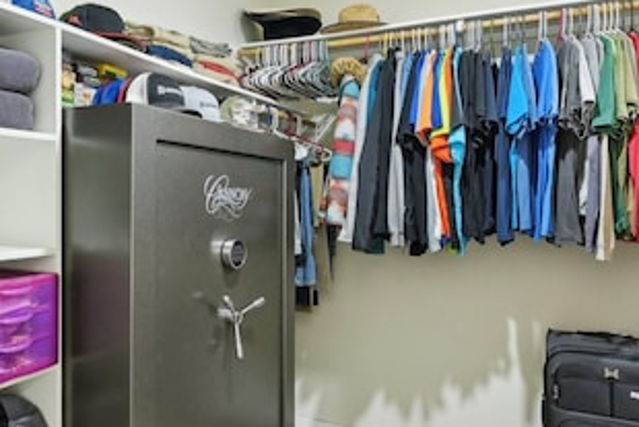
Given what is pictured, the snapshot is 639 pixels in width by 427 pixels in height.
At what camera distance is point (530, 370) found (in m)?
2.58

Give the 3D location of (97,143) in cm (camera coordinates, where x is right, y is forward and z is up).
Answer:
(-59, 146, 19)

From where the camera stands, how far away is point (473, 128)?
2.17m

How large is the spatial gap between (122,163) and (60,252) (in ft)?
1.08

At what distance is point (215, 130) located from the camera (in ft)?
5.72

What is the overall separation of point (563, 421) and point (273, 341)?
1.16m

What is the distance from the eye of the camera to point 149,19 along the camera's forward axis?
7.69 feet

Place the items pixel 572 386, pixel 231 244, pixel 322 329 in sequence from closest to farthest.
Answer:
pixel 231 244, pixel 572 386, pixel 322 329

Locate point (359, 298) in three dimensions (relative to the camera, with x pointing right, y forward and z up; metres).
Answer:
(0.21, 2.94, -0.44)

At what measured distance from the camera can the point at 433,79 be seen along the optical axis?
2224 millimetres

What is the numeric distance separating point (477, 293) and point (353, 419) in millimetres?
946

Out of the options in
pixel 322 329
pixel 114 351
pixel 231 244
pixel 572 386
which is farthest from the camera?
pixel 322 329

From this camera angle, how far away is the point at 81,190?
1497 millimetres

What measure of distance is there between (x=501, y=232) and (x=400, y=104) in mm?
647

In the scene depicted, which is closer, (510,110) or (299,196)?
(510,110)

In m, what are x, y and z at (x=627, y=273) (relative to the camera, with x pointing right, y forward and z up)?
(1.32, 2.41, -0.25)

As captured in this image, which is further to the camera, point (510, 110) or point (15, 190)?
point (510, 110)

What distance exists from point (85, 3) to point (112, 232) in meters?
1.05

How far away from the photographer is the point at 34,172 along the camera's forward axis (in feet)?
5.02

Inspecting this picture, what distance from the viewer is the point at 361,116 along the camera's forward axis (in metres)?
2.37

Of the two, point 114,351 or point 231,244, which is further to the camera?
point 231,244

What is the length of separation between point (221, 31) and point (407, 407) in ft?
6.96

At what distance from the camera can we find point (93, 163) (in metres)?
1.47
